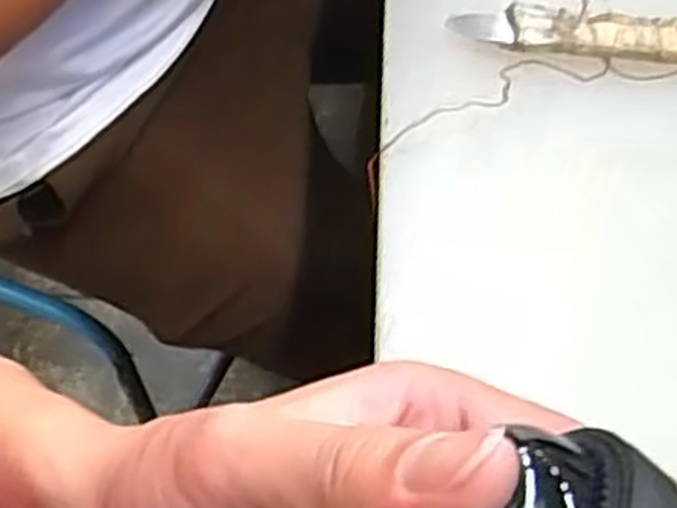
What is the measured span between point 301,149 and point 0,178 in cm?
27.4

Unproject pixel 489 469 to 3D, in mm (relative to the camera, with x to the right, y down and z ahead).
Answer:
(25, 36, 159)

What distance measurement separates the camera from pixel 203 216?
76.3 centimetres

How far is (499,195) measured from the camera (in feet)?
1.592

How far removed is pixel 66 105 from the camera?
64.4 centimetres

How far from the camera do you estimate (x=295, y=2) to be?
805 millimetres

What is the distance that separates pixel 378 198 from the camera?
19.19 inches

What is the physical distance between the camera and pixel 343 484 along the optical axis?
179 millimetres

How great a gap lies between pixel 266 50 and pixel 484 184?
0.358 metres

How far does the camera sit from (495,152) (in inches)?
19.27

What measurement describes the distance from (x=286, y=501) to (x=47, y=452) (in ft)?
0.332

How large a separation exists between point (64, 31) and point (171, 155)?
0.137 meters

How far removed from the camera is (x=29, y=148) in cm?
63.8

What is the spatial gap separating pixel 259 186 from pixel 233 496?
0.618 metres

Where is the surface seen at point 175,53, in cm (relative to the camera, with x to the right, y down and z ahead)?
(-11.7, -14.1, 68.7)

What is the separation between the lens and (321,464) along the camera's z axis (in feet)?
0.600

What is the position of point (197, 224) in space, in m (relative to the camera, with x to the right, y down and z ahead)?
(-0.114, -0.023, 0.758)
